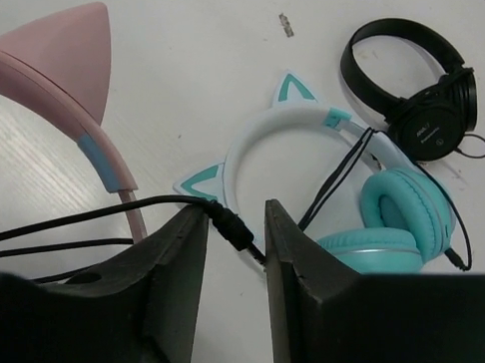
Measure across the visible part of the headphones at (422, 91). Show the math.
Physical span ≈ 16.8 cm
Endpoints: (365, 24), (462, 139)
Apparent span = √((462 - 365)² + (139 - 24)²) = 150 px
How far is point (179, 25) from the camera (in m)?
0.394
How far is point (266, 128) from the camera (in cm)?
36.9
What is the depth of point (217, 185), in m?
0.322
